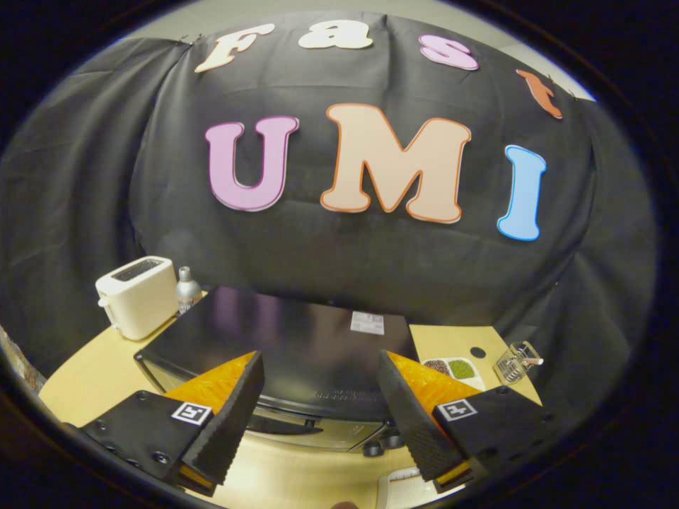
Along the camera's viewing axis, the small silver bottle @ 187,289 is 39.2 centimetres out.
The estimated depth of the white slot toaster @ 138,297 from the camera is 35.8 centimetres.
As the crow flies, the small silver bottle @ 187,289 to the black toaster oven @ 291,340 is 29.0 centimetres.
In this image, the depth of the surface at 460,300 is roughly 63.6 centimetres.
In this image, the depth of the black toaster oven @ 291,340 is roughly 25.2 centimetres.
The Euclidean distance from the white slot toaster @ 138,297 to the surface at 444,154 measures 81.6 centimetres.
The scene depth at the surface at 155,375 is 16.7 centimetres.
